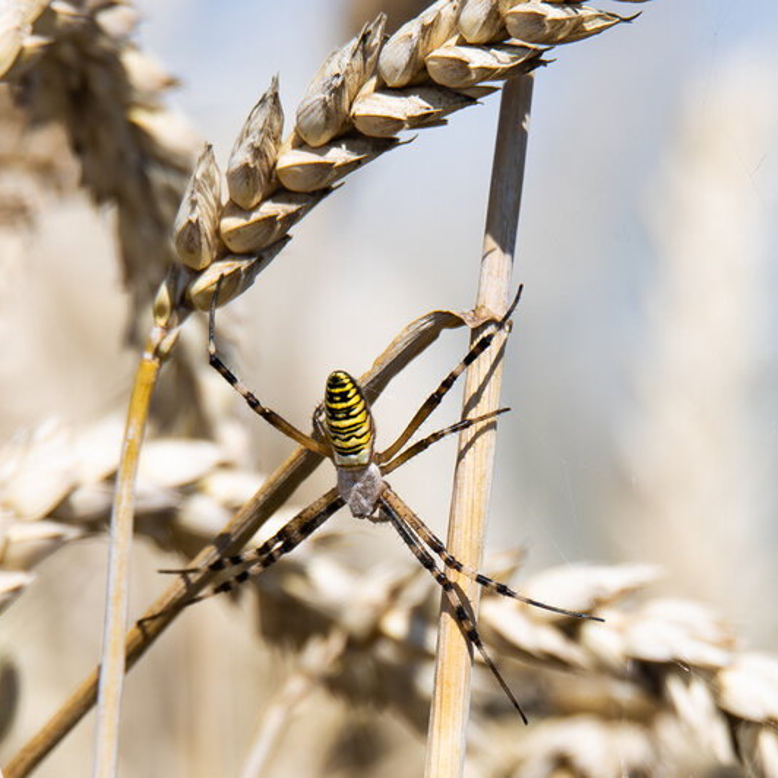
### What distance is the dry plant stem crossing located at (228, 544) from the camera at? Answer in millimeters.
Roughly 149 millimeters.

